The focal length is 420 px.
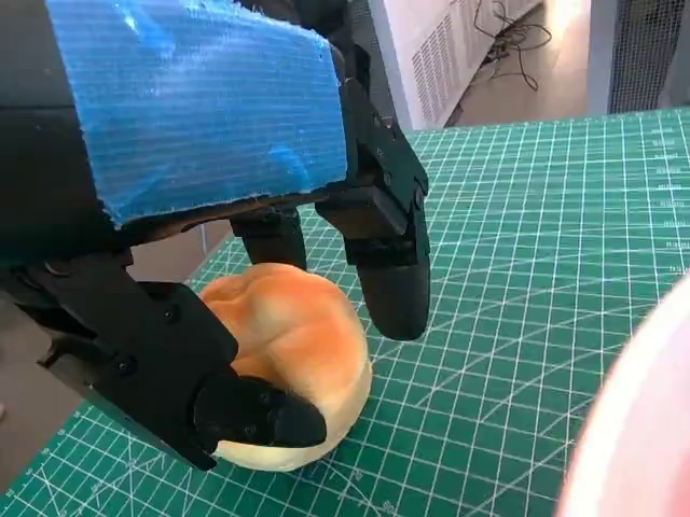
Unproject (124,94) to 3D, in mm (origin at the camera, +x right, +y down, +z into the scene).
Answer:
(-29, -22, 55)

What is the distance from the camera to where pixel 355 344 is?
0.459 feet

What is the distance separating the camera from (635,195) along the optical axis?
0.21m

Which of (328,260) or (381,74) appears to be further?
(381,74)

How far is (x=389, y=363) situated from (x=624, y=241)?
123 millimetres

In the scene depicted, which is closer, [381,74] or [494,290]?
[494,290]

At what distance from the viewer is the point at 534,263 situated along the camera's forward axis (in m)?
0.20

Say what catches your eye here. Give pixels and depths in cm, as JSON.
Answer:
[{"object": "golden bread roll", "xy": [291, 345], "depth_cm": 13.0}]

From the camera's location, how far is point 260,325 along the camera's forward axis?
0.13m

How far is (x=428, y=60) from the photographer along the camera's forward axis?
1509 mm

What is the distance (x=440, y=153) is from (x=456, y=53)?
164.4 cm

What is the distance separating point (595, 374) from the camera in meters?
0.15

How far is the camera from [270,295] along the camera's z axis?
0.14 m

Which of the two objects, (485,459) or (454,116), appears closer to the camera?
(485,459)

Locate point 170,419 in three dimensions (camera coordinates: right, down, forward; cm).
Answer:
(-3.3, 3.0, 8.0)

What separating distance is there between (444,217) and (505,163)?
0.204 ft

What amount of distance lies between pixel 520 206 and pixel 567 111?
157.9 centimetres

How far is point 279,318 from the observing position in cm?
13.3
